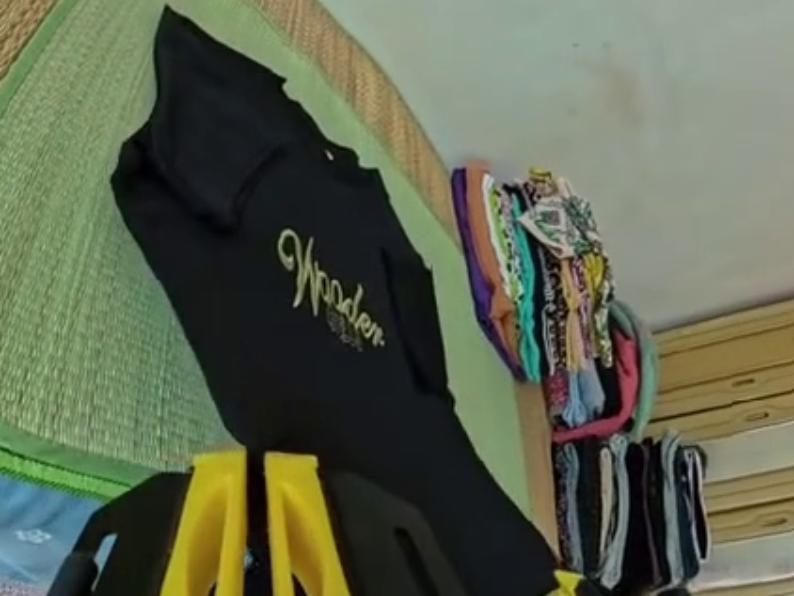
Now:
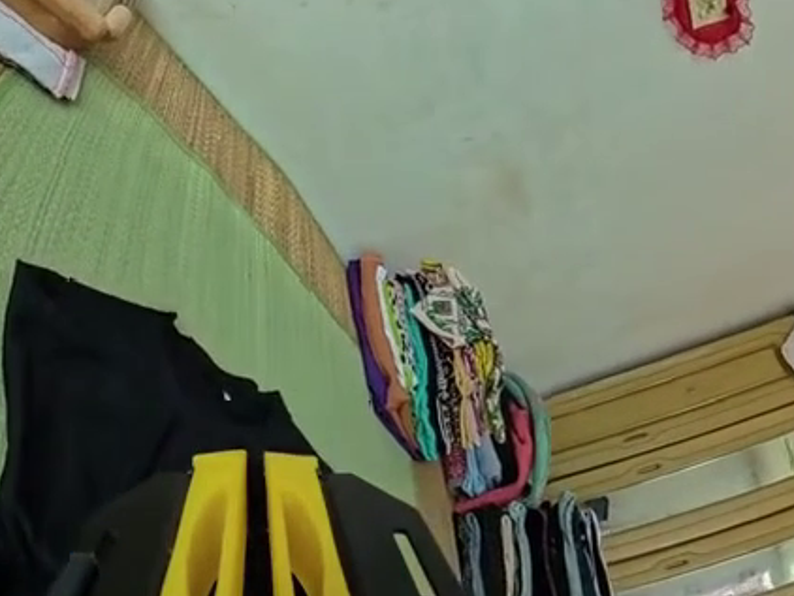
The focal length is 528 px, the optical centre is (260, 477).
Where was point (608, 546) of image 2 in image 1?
[710, 494]
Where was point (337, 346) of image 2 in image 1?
[441, 250]
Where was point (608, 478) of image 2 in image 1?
[715, 422]
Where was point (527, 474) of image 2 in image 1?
[631, 408]
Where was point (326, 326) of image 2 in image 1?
[430, 227]
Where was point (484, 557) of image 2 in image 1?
[581, 490]
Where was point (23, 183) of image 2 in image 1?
[124, 44]
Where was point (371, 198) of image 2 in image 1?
[476, 103]
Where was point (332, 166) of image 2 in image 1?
[435, 69]
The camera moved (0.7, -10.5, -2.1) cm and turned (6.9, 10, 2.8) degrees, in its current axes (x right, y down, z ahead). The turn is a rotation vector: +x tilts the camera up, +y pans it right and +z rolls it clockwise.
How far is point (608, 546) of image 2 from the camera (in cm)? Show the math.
In image 1: (710, 494)
Lens distortion: too large to triangulate
Depth ≈ 234.6 cm
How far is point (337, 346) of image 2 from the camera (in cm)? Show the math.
In image 1: (441, 250)
Lens distortion: too large to triangulate
Depth ≈ 146.6 cm
